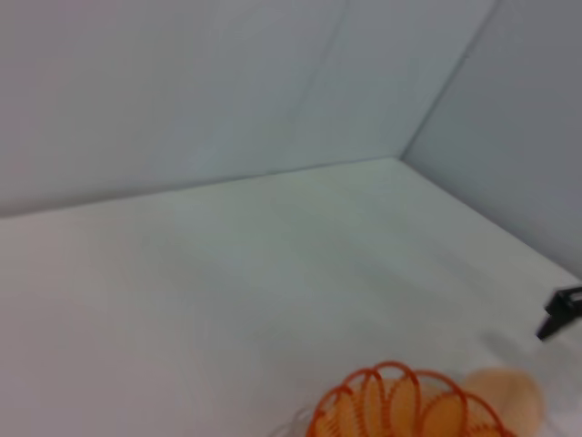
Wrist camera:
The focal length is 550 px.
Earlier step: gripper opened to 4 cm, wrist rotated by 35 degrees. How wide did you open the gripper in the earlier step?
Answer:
4 cm
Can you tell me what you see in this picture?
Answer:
A blurry view shows a pale surface with plain walls behind it, an orange-red looped basket with tan items at the bottom, and part of a dark object at the right edge.
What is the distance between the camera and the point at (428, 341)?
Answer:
Around 18.7 inches.
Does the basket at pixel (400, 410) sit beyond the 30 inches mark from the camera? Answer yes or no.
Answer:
No.
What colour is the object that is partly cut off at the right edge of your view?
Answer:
It is black.
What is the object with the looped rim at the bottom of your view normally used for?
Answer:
Holding food or small items
